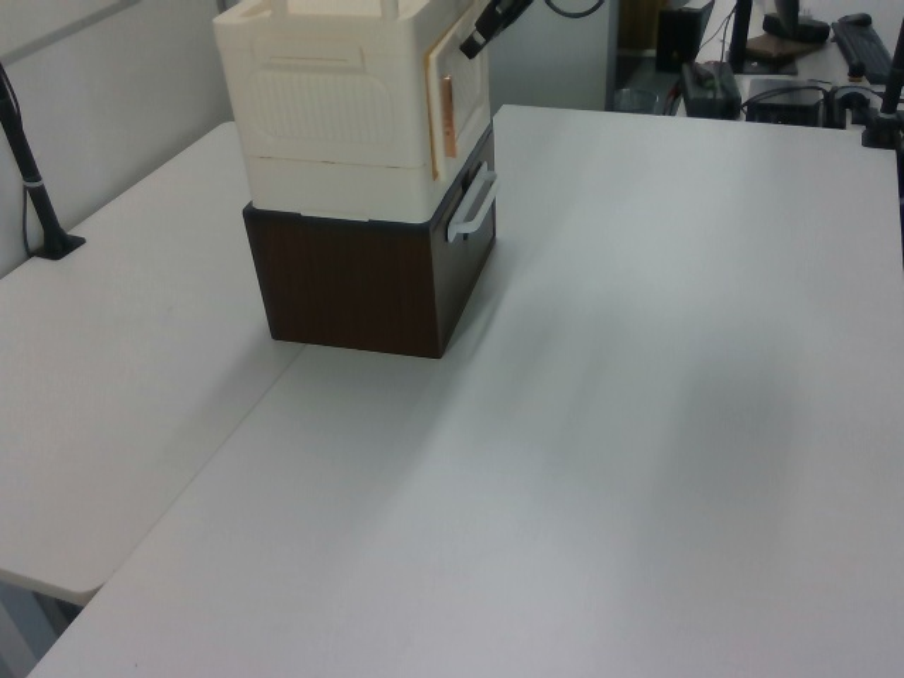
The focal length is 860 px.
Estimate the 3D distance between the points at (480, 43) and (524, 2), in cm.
7.7
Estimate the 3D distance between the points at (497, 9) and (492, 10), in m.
0.007
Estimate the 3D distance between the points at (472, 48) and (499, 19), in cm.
8.2
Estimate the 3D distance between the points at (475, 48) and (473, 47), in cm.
0.2
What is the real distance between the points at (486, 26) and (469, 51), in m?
0.047
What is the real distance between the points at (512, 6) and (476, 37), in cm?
7.3
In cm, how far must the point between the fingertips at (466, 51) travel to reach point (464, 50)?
0.8
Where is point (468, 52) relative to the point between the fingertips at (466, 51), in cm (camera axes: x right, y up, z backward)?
0.2, -0.6, 1.2
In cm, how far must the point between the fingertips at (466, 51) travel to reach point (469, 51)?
1.6
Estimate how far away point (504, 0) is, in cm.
101.4
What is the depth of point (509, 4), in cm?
101.5
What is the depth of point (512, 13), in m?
1.044
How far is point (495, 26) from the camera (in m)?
1.033
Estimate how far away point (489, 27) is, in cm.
105.7
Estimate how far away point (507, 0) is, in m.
1.015
